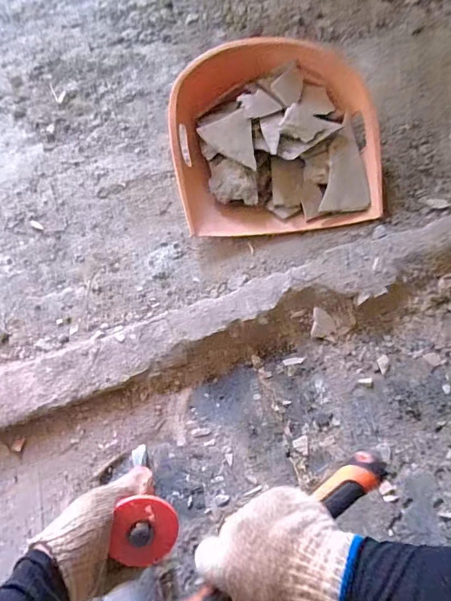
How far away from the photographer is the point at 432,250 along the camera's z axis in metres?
0.677

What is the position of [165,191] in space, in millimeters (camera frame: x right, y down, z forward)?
(-123, -224, 855)

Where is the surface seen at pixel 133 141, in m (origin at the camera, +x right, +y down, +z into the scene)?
(-0.212, -0.368, 0.957)

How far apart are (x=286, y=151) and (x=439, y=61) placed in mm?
545

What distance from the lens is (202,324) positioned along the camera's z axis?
2.100 ft

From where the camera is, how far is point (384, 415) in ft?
1.908

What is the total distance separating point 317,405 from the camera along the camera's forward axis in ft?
1.953

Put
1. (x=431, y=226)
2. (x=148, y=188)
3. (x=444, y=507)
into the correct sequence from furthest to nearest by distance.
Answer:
1. (x=148, y=188)
2. (x=431, y=226)
3. (x=444, y=507)

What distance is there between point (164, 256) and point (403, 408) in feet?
1.547

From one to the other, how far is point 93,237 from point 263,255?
33.6 cm

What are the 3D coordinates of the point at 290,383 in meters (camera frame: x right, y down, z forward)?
(0.096, 0.123, 0.615)

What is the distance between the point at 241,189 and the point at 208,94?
22.1cm

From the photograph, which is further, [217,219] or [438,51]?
[438,51]

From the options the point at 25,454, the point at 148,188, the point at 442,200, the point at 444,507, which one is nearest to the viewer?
the point at 444,507

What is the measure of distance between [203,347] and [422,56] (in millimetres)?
961

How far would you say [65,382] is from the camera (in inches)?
24.14

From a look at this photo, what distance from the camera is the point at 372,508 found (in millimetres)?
521

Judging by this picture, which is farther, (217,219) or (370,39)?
(370,39)

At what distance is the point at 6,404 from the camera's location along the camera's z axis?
0.601m

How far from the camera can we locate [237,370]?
0.630 meters

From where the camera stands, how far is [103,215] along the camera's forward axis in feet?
2.757

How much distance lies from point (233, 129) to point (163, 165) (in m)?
0.191

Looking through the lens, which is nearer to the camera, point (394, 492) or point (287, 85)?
point (394, 492)
